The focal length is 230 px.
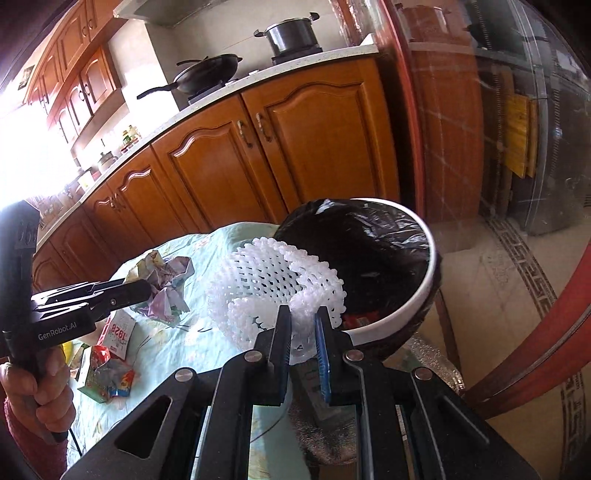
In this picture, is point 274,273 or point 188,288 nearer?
point 274,273

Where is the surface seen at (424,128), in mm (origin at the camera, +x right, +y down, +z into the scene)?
(336, -337, 479)

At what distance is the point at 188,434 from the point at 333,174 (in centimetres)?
81.9

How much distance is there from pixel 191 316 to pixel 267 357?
24.1cm

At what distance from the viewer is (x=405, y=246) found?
238mm

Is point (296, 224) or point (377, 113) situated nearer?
point (296, 224)

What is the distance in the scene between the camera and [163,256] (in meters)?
0.587

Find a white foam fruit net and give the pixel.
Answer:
(269, 280)

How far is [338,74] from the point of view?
0.531 meters

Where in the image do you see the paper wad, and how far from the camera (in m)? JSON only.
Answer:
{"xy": [163, 280], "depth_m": 0.152}

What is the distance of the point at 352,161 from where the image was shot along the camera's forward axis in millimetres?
734

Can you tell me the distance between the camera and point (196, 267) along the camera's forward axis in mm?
367

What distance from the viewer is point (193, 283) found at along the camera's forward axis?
1.098 feet

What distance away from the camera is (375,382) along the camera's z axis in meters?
0.062

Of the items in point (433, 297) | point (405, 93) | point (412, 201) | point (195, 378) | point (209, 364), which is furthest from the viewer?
point (412, 201)

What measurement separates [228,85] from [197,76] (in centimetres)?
32.5

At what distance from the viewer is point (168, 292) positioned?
0.147 m

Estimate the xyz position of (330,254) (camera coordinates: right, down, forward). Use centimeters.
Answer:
(4.5, 0.2, 34.0)

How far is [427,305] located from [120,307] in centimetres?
25.7
